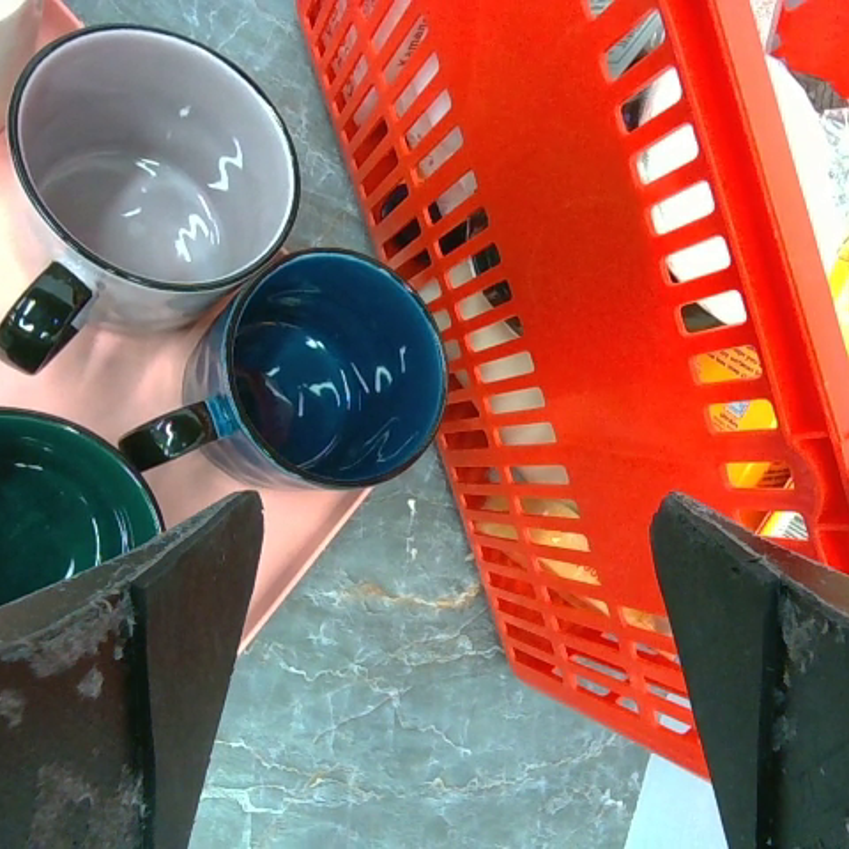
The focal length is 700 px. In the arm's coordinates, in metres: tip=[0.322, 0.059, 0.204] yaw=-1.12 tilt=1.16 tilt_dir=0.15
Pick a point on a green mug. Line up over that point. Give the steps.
Green mug: at (16, 499)
Where the gripper would land: (216, 533)
Offset right in the image ≈ -0.077 m
Offset up in the image ≈ 0.012 m
Image right, in the arm's axes = (cos(yaw), sin(yaw)) = (cos(-1.12), sin(-1.12)) = (0.436, -0.900)
Image up, in the arm's axes = (-sin(yaw), cos(yaw)) = (0.900, 0.436)
Move = offset right * image right + offset up * image up = -0.077 * (0.436, -0.900) + 0.012 * (0.900, 0.436) = (-0.023, 0.075) m
Target = tip + move = (0.322, 0.059) + (-0.023, 0.075) = (0.299, 0.134) m
Distance to move = sqrt((-0.023)^2 + 0.075^2) = 0.078 m
Lined up to begin with (within 0.02 m)? 0.078 >= 0.02, so no
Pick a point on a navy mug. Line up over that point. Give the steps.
Navy mug: at (315, 381)
Where the gripper would land: (216, 533)
Offset right in the image ≈ 0.039 m
Offset up in the image ≈ 0.072 m
Image right, in the arm's axes = (cos(yaw), sin(yaw)) = (cos(-1.12), sin(-1.12)) = (0.436, -0.900)
Image up, in the arm's axes = (-sin(yaw), cos(yaw)) = (0.900, 0.436)
Move = offset right * image right + offset up * image up = 0.039 * (0.436, -0.900) + 0.072 * (0.900, 0.436) = (0.082, -0.004) m
Target = tip + move = (0.322, 0.059) + (0.082, -0.004) = (0.404, 0.055) m
Distance to move = sqrt(0.082^2 + (-0.004)^2) = 0.082 m
Lined up to begin with (within 0.02 m)? 0.082 >= 0.02, so no
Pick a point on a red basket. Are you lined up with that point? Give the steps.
Red basket: at (485, 114)
Where the gripper would land: (216, 533)
Offset right in the image ≈ 0.052 m
Offset up in the image ≈ 0.147 m
Image right, in the arm's axes = (cos(yaw), sin(yaw)) = (cos(-1.12), sin(-1.12)) = (0.436, -0.900)
Image up, in the arm's axes = (-sin(yaw), cos(yaw)) = (0.900, 0.436)
Move = offset right * image right + offset up * image up = 0.052 * (0.436, -0.900) + 0.147 * (0.900, 0.436) = (0.155, 0.017) m
Target = tip + move = (0.322, 0.059) + (0.155, 0.017) = (0.477, 0.076) m
Distance to move = sqrt(0.155^2 + 0.017^2) = 0.156 m
Lined up (within 0.02 m)? 0.156 >= 0.02, so no
